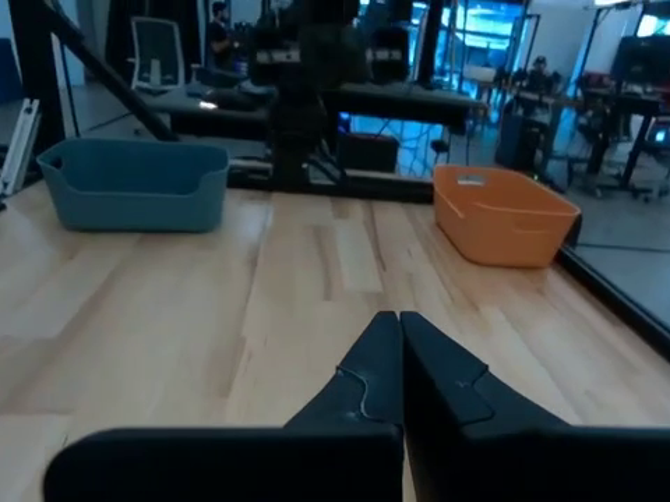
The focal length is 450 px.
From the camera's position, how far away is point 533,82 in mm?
4579

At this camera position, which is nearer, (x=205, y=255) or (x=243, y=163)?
(x=205, y=255)

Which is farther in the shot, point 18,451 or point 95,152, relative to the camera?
point 95,152

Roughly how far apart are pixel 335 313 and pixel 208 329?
0.375 ft

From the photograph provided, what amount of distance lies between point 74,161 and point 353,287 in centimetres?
39.5

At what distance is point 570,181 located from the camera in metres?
4.356

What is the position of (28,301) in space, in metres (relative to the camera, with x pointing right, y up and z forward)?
(-0.261, -0.044, 0.392)

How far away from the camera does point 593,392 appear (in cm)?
35.3

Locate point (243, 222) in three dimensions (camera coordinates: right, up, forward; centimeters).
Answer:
(-12.0, 3.8, 60.4)

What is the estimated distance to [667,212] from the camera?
392.3 cm

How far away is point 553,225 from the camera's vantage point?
0.514m

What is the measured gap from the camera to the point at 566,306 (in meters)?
0.480

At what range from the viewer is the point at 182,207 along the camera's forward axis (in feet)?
1.729

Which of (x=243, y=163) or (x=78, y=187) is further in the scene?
(x=243, y=163)

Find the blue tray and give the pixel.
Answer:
(134, 184)

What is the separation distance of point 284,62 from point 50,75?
0.377 meters

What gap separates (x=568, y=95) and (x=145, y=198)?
4.947m

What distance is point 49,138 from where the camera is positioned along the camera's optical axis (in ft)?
2.240
